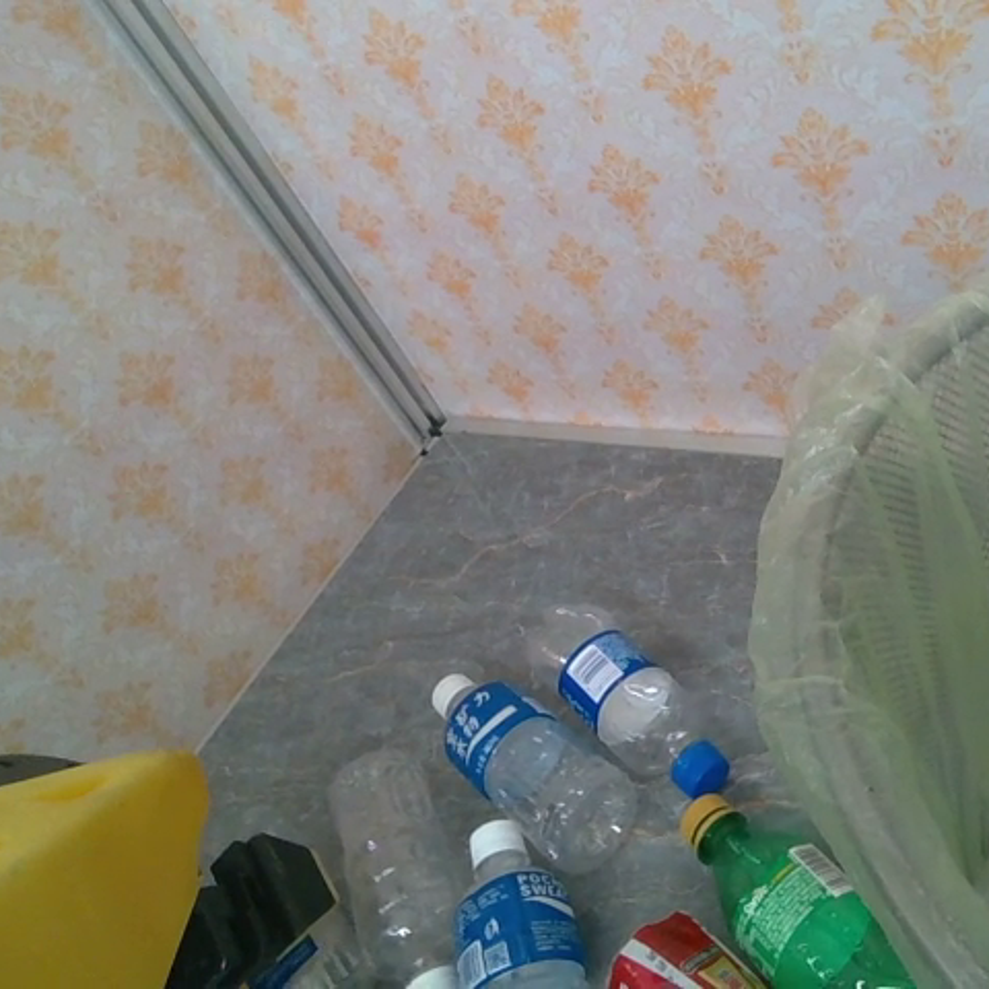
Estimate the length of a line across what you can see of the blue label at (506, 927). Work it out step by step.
True size ≈ 5.8 cm
Opposite edges: (458, 938), (572, 913)
Size in the image = √((572 − 458)² + (938 − 913)²) = 117 px
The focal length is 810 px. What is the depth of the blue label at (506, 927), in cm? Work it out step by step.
Depth = focal length × true size / size in the image = 810 × 5.8 / 117 = 40.2 cm
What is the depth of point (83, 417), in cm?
63.4
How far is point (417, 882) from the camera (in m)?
0.450
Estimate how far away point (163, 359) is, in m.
0.681
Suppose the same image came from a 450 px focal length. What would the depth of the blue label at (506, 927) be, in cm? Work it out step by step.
Depth = focal length × true size / size in the image = 450 × 5.8 / 117 = 22.3 cm
